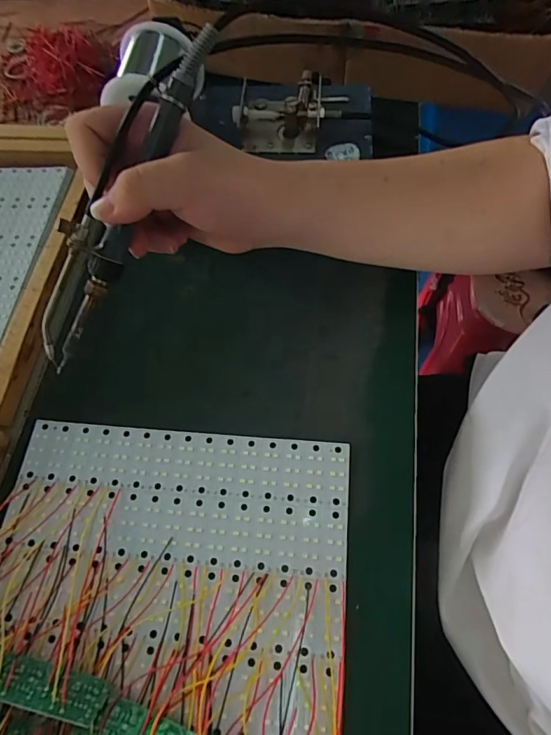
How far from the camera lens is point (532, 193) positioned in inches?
12.93

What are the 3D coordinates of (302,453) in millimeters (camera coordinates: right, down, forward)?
(20, 64, 345)

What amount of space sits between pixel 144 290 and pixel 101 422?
0.394ft

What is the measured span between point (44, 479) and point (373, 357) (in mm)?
266

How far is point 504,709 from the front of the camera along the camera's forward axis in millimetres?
301

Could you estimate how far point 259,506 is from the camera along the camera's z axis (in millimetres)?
331

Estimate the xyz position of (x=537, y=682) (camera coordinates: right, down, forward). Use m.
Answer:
(0.146, 0.176, 0.262)

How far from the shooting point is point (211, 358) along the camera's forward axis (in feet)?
1.261

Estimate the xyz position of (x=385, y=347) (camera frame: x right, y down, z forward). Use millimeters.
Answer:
(89, -16, 380)

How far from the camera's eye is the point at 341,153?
0.382 meters

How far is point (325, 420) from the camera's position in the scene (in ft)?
1.165

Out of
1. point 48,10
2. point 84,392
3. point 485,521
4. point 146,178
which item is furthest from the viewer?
point 48,10

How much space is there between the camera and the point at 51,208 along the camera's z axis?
0.433 meters

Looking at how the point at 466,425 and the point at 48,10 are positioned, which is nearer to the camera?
the point at 466,425

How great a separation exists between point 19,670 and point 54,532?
0.266ft

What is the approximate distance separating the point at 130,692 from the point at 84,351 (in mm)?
241

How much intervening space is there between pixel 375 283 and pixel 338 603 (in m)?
0.250

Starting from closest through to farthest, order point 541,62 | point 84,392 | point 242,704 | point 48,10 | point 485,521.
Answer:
point 242,704
point 485,521
point 84,392
point 541,62
point 48,10

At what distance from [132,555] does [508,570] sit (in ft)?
0.810

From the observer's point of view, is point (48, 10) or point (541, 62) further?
point (48, 10)

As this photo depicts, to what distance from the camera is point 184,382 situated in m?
0.376

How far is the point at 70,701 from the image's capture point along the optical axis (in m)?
0.264
